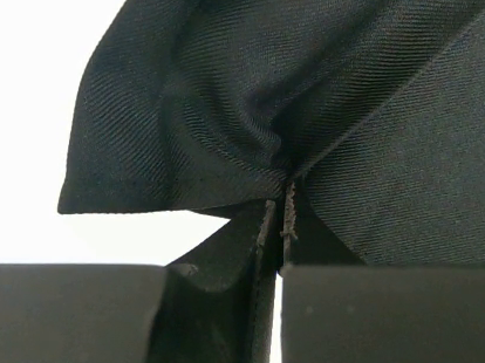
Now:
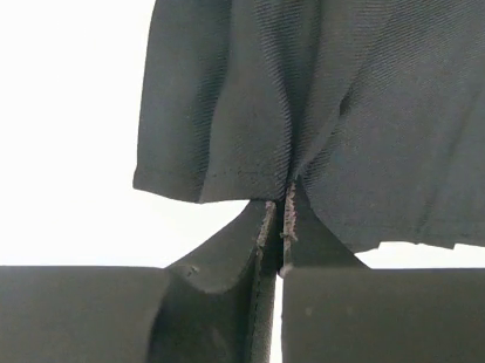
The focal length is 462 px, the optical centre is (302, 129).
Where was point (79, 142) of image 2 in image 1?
[43, 255]
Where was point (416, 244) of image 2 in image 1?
out of view
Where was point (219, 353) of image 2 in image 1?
on the gripper
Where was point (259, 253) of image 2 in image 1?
on the gripper
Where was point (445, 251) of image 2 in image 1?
out of view
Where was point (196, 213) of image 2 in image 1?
hidden
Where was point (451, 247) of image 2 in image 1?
out of view
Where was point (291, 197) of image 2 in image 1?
on the gripper
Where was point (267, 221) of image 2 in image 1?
on the gripper
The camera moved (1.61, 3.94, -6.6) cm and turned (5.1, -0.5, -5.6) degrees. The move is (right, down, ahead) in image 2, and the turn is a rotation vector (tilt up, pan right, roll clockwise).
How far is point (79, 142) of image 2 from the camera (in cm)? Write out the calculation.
Same point in image 1: (43, 255)
Lens distortion: small
Corrected for the turn = (43, 255) rotated by (-5.1, 0.5, 5.6) degrees = (28, 273)
Parallax in y = 273 - 142 = 131 px
Pixels from centre = 273 - 129 = 144 px
Depth = (focal length · move down - pixels from centre · move ahead) / parallax = (462 · 3.94 - 144 · (-6.6)) / 131 = (1820.28 - (-950.4)) / 131 = 2770.68 / 131 = 21.2 cm
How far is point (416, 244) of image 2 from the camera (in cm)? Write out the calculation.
Same point in image 1: out of view, so can't triangulate
Depth ≈ 25.3 cm
